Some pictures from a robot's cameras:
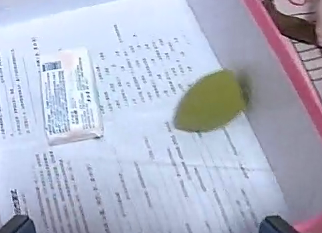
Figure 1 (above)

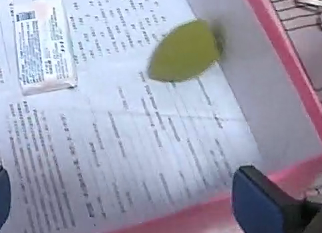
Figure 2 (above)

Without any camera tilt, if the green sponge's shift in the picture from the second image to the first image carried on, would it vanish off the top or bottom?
bottom

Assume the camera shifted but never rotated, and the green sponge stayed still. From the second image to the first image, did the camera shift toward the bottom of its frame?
no

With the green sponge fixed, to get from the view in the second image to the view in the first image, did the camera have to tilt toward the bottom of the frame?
no

